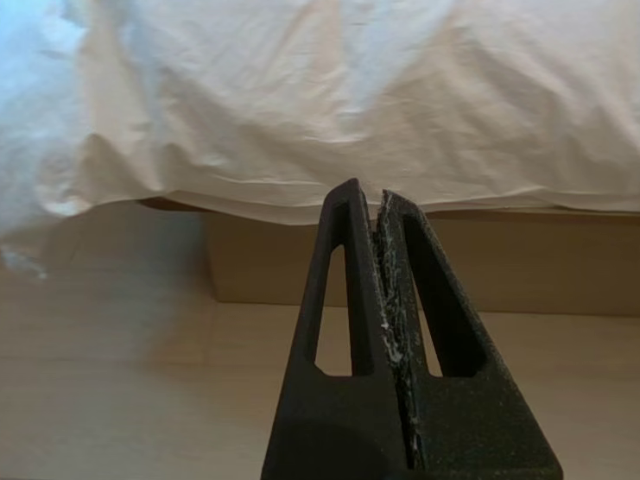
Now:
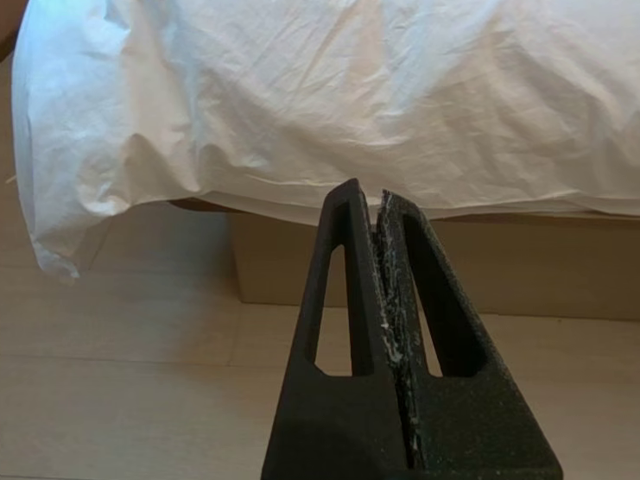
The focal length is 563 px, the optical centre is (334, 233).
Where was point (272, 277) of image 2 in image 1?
[246, 276]
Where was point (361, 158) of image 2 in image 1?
[323, 156]
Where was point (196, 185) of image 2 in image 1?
[159, 184]
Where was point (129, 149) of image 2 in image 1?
[88, 149]
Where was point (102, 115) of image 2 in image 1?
[59, 115]
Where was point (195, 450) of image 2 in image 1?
[167, 450]
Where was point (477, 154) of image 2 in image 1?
[439, 150]
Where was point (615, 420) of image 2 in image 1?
[588, 415]
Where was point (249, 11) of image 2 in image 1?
[206, 9]
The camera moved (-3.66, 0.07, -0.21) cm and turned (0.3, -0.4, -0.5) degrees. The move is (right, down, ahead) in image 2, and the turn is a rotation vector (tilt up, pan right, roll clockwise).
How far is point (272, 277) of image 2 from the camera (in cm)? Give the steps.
In image 1: (246, 276)
Lens distortion: small
Without the rotation = (246, 276) rotated by (-0.3, 0.4, 0.5) degrees = (250, 278)
Shift in x = 250 − 272 = -22 px
Pixels from centre = 250 − 334 = -84 px
Depth = (focal length × move right − pixels from centre × move ahead) ÷ shift = (563 × (-3.66) − (-84) × (-0.21)) ÷ (-22) = (-2060.58 − 17.64) ÷ (-22) = -2078.22 ÷ (-22) = 94.5 cm
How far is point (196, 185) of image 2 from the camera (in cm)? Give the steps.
In image 1: (159, 184)
Lens distortion: small
Without the rotation = (159, 184) rotated by (-0.3, 0.4, 0.5) degrees = (164, 186)
Shift in x = 164 − 196 = -32 px
Pixels from centre = 164 − 334 = -170 px
Depth = (focal length × move right − pixels from centre × move ahead) ÷ shift = (563 × (-3.66) − (-170) × (-0.21)) ÷ (-32) = (-2060.58 − 35.7) ÷ (-32) = -2096.28 ÷ (-32) = 65.5 cm
